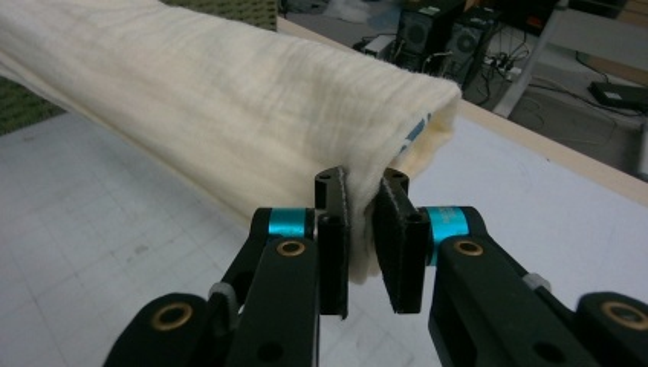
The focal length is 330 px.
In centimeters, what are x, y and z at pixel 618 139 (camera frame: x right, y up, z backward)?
(134.3, 20.1, -149.6)

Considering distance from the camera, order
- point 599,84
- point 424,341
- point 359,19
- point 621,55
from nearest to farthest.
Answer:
point 424,341 → point 621,55 → point 599,84 → point 359,19

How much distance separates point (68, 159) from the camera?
0.975 ft

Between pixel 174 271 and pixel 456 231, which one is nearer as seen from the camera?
pixel 456 231

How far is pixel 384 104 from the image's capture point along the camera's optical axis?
9.8 centimetres

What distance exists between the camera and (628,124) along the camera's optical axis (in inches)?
62.47

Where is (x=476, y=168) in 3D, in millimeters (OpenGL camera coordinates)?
(149, 15, -322)

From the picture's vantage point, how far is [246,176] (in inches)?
4.47

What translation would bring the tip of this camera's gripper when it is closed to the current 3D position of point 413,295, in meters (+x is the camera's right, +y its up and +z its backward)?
(0.013, -0.019, 0.031)

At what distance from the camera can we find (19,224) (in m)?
0.25

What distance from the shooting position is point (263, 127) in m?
0.11

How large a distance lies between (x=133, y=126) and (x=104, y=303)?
143 mm

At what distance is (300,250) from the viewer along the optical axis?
0.07 m

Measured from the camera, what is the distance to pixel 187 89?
123 millimetres

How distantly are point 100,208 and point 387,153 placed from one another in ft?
0.84

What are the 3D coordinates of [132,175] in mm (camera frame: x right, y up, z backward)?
(-167, 8, -288)

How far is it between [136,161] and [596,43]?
5.983 feet

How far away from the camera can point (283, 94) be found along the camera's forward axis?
0.372 ft

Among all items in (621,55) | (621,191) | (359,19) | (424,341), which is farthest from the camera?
(359,19)

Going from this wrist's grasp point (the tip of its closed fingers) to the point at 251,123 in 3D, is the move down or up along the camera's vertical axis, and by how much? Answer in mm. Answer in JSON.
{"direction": "up", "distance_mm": 29}

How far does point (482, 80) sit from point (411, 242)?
6.628 ft

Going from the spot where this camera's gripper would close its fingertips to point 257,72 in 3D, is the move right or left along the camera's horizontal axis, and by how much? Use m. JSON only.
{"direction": "left", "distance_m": 0.032}

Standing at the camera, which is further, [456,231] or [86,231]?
[86,231]

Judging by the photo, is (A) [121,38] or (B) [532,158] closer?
(A) [121,38]

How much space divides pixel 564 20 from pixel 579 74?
2.338 feet

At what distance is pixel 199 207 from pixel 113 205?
0.222 feet

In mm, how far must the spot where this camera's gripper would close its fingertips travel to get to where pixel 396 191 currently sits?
26
